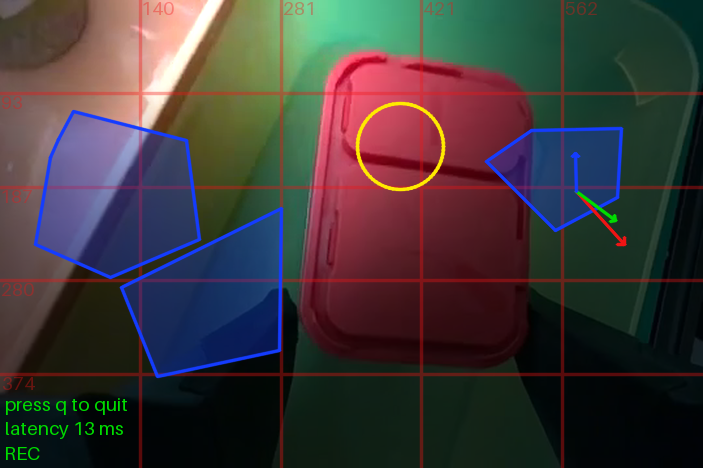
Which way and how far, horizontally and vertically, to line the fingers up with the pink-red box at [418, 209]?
right by 0.1 in, then up by 1.2 in
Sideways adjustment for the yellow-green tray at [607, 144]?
right by 3.1 in
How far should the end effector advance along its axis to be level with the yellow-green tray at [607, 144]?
2.3 in
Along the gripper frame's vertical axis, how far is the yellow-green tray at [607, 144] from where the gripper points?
up by 1.4 in
